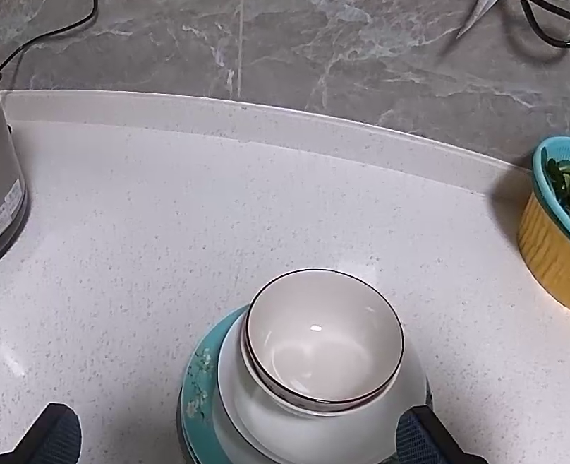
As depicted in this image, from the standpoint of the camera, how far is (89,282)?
433 millimetres

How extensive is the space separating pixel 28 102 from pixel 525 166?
0.846m

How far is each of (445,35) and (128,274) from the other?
0.502 meters

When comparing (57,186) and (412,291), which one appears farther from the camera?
(57,186)

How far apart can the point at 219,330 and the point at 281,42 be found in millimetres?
411

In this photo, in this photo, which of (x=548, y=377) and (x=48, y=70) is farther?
(x=48, y=70)

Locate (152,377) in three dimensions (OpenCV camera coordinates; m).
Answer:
(-0.118, 0.129, 0.363)

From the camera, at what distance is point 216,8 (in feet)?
1.790

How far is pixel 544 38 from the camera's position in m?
0.447

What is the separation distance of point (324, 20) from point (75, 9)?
0.374 m

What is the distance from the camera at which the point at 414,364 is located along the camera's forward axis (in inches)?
12.41

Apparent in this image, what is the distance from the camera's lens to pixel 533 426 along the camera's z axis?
0.361m

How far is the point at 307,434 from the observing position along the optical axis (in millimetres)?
267

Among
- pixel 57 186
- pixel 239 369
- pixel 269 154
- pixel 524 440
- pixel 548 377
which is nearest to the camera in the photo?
pixel 239 369

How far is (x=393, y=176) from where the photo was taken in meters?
0.642

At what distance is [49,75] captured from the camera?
0.638 metres

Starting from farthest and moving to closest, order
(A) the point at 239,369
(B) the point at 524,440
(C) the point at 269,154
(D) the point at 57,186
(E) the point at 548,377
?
1. (C) the point at 269,154
2. (D) the point at 57,186
3. (E) the point at 548,377
4. (B) the point at 524,440
5. (A) the point at 239,369

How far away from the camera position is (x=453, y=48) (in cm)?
52.7

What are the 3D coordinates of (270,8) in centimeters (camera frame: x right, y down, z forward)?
(-1.2, -30.4, 53.7)

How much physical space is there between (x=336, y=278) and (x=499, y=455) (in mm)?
236

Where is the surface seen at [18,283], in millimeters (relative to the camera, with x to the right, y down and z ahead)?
(-297, 50, 420)

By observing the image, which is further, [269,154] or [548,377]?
[269,154]

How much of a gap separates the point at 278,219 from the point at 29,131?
48.0 centimetres
